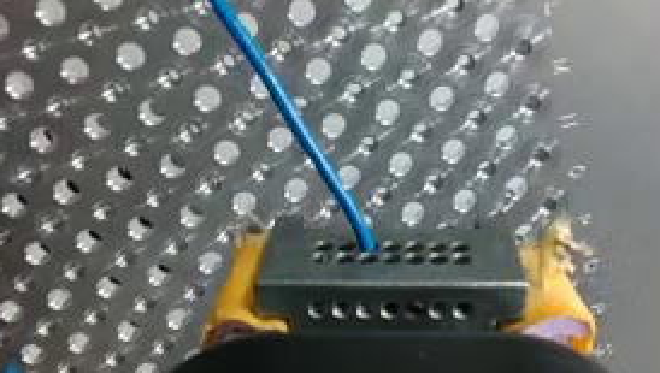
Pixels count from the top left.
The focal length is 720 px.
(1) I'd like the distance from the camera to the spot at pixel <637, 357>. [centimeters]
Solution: I'd estimate 29.0 cm.
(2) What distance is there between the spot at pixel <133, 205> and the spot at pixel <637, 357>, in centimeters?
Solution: 21.1 cm or so.
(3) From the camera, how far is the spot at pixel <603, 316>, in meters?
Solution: Somewhere near 0.284 m.
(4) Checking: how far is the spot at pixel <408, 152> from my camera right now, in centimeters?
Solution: Its depth is about 26.4 cm.
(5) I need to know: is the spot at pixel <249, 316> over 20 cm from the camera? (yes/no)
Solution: no
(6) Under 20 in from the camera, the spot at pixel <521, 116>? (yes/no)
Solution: yes
